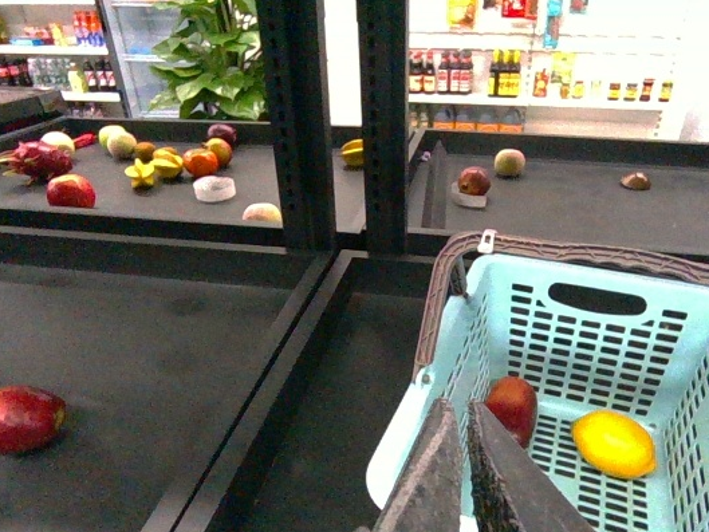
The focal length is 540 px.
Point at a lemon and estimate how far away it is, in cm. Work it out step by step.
Location: (613, 442)
Opposite edges: (594, 466), (637, 422)
Apparent size = sqrt((637 - 594)^2 + (466 - 422)^2) = 62 px
Physical size: about 6.8 cm
Distance = focal length * physical size / apparent size = 540 * 6.8 / 62 = 59.2 cm
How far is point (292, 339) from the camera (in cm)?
72.2
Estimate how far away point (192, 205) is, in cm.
127.6
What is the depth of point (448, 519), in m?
0.069
